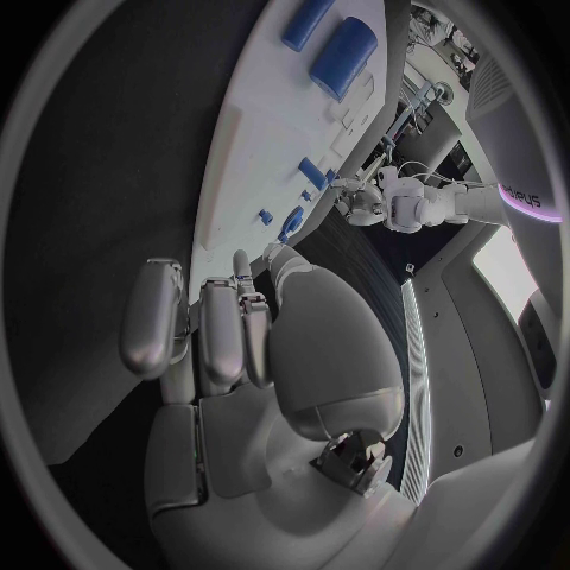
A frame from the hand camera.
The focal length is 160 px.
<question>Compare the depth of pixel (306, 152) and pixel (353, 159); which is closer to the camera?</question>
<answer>Pixel (306, 152).</answer>
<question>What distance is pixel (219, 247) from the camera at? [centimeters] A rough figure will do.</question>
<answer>18 cm.</answer>
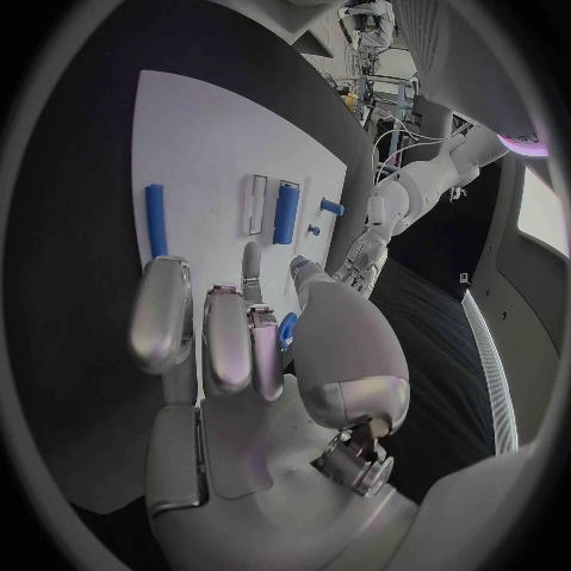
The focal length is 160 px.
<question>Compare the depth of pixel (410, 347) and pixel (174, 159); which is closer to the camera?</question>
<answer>Pixel (174, 159).</answer>
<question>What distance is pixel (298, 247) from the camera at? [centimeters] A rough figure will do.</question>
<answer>29 cm.</answer>
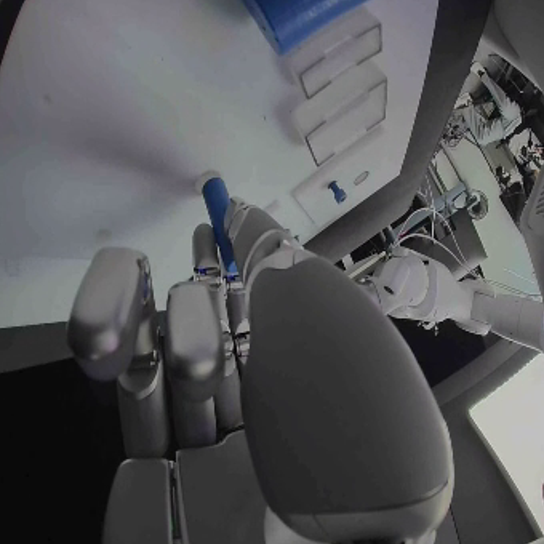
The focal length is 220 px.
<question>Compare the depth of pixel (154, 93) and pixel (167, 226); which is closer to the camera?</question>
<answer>Pixel (154, 93).</answer>
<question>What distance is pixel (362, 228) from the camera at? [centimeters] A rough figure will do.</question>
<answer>50 cm.</answer>
